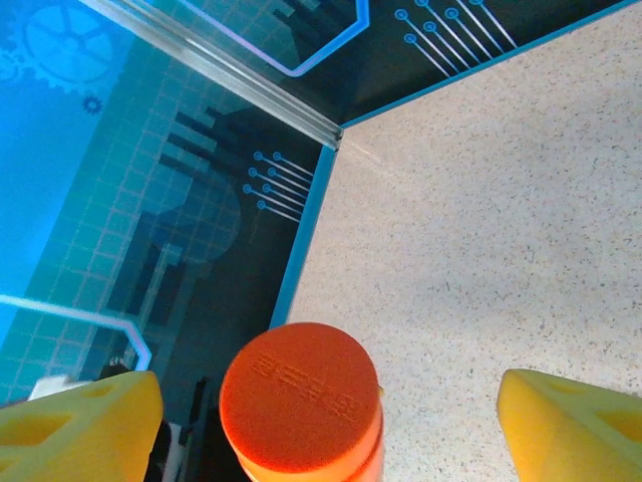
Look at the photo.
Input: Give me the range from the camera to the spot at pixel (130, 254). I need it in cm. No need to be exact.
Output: approximately 67 cm
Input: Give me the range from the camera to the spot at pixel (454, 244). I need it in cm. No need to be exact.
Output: approximately 49 cm
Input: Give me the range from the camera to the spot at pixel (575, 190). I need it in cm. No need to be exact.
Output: approximately 39 cm
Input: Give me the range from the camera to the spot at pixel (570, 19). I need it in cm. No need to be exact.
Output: approximately 47 cm
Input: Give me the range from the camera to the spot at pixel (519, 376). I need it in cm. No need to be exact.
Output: approximately 9 cm
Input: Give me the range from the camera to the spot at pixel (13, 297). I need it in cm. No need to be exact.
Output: approximately 58 cm
